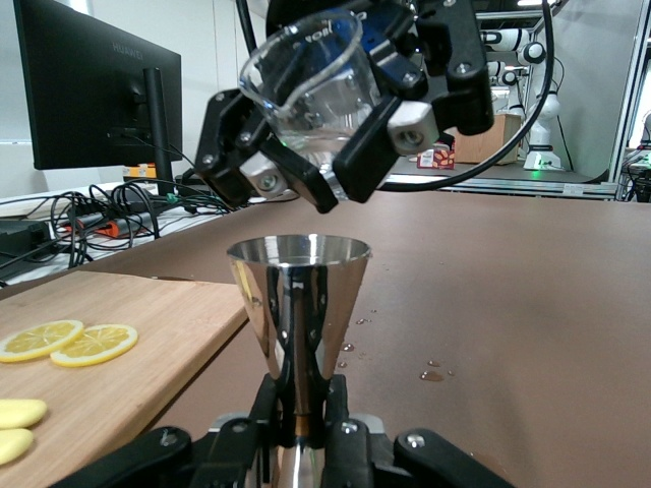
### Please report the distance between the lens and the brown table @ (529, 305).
Approximately 0.437 m

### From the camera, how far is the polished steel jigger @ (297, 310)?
Approximately 0.114 m

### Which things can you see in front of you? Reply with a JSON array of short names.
["metal jigger", "clear glass", "robot grippers", "lemon slices", "wooden cutting board", "monitor", "tangled cables", "brown table", "cardboard box", "white robot arm"]

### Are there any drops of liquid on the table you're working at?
Yes, there are some.

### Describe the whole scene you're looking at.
A black gripper holds a clear glass tilted above a shiny metal jigger, which is held by another gripper at the bottom of the view. A wooden board with lemon slices and two pale yellow pieces sits on the left of a brown table that has some drops of liquid on it. Behind are a black monitor, a tangle of cables and a white robot arm.

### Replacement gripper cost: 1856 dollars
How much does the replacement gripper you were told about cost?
The replacement gripper costs 1856 dollars.

